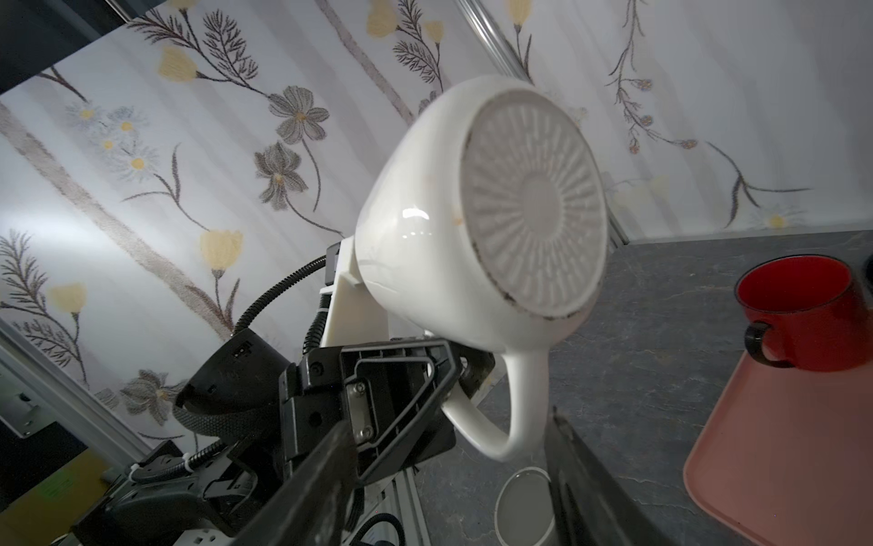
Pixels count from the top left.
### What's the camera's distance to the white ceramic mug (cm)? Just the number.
8.5

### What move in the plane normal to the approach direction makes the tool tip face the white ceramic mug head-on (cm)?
right by 1.0; up by 5.6

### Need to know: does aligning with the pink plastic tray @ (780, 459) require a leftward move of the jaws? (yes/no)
no

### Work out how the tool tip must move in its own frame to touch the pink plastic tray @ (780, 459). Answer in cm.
right by 31.8; down by 20.2; forward by 11.7

